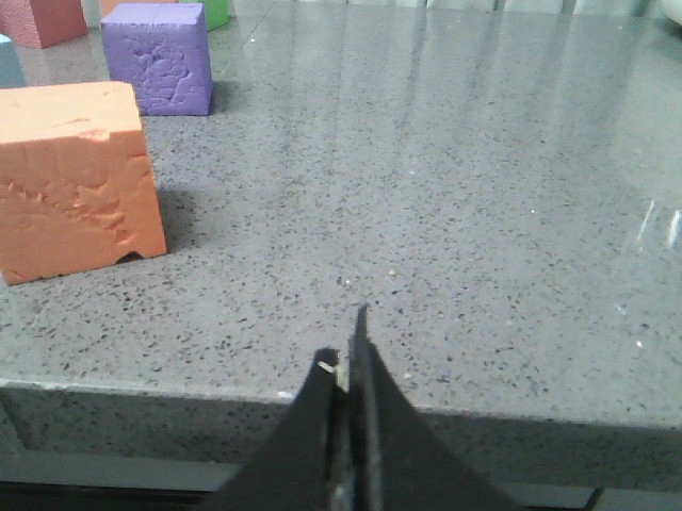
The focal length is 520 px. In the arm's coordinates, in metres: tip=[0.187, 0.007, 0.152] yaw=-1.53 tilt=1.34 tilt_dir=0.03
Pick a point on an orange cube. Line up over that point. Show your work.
Orange cube: pixel (79, 202)
Going straight down, the gripper lands at: (351, 507)
Offset right in the image ≈ -0.102 m
Offset up in the image ≈ 0.099 m
Image right, in the arm's axes = (cos(yaw), sin(yaw)) = (cos(-1.53), sin(-1.53)) = (0.041, -0.999)
Image up, in the arm's axes = (-sin(yaw), cos(yaw)) = (0.999, 0.041)
Move = offset right × image right + offset up × image up = -0.102 × (0.041, -0.999) + 0.099 × (0.999, 0.041) = (0.095, 0.106) m
New position = tip + move = (0.187, 0.007) + (0.095, 0.106) = (0.282, 0.113) m
Distance to move = √(0.095² + 0.106²) = 0.142 m
Already lined up (within 0.02 m)? 0.142 ≥ 0.02, so no
